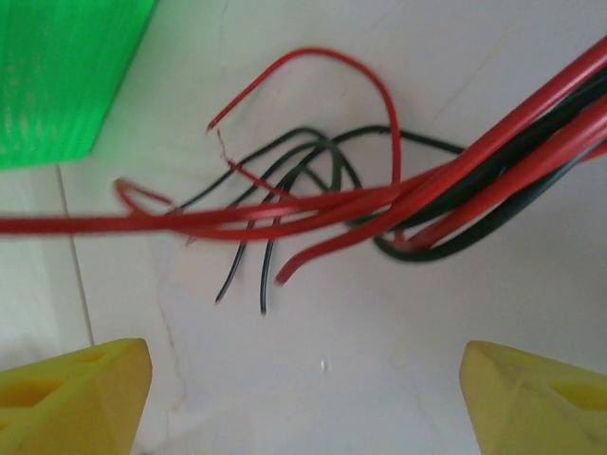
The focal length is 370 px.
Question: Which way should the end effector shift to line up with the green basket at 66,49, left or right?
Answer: Left, no doubt.

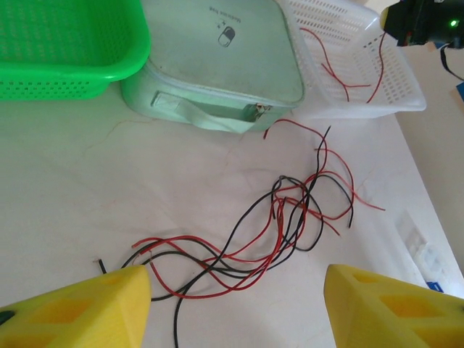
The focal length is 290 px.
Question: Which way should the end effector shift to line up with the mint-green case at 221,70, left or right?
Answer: Left, no doubt.

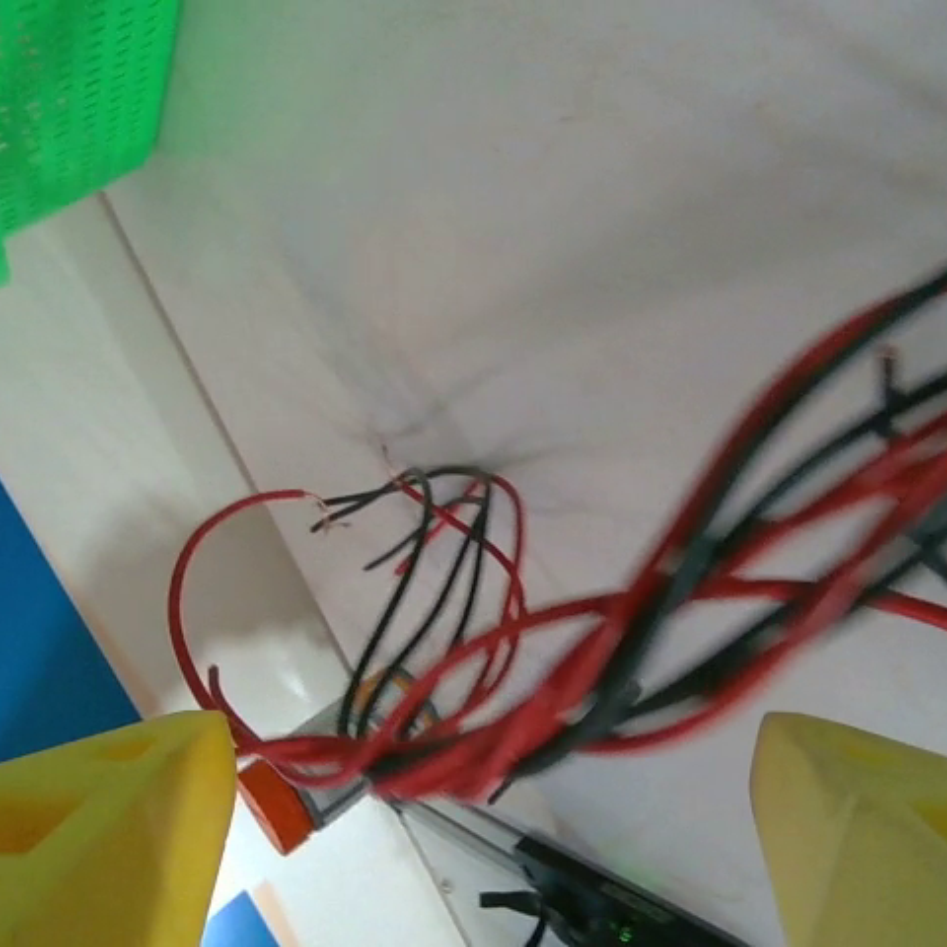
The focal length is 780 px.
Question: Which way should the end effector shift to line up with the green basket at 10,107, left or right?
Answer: Left, no doubt.

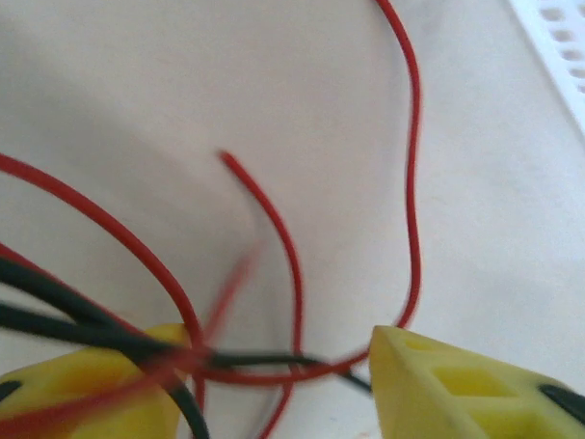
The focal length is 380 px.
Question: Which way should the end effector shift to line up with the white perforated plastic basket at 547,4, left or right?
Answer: Right, no doubt.

